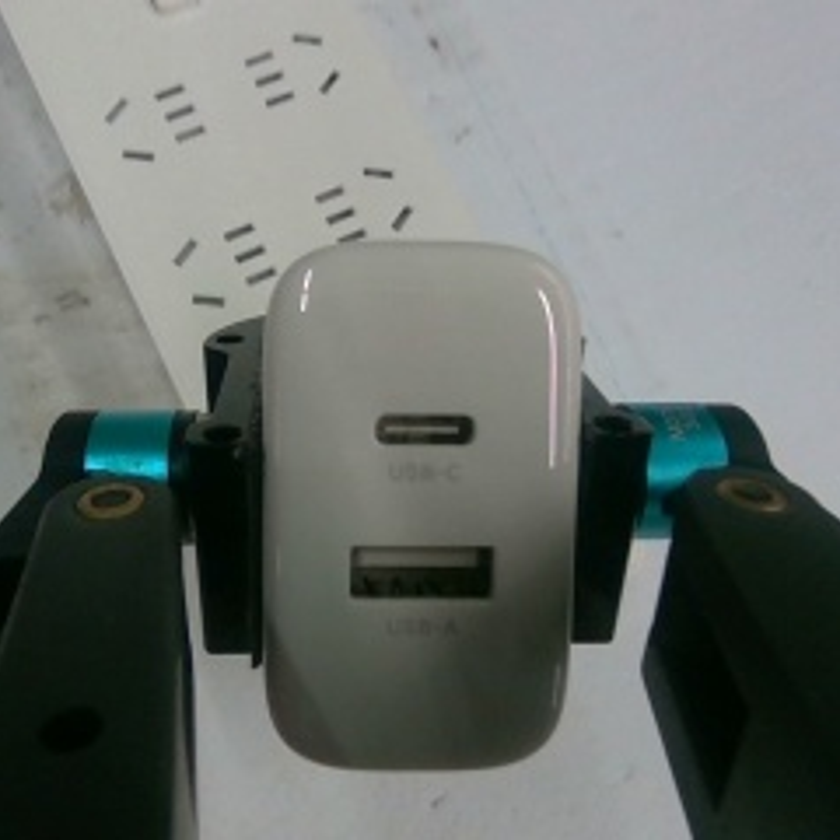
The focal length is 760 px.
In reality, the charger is 3 centimeters wide.
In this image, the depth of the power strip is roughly 19 centimeters.
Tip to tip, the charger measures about 6 centimeters.
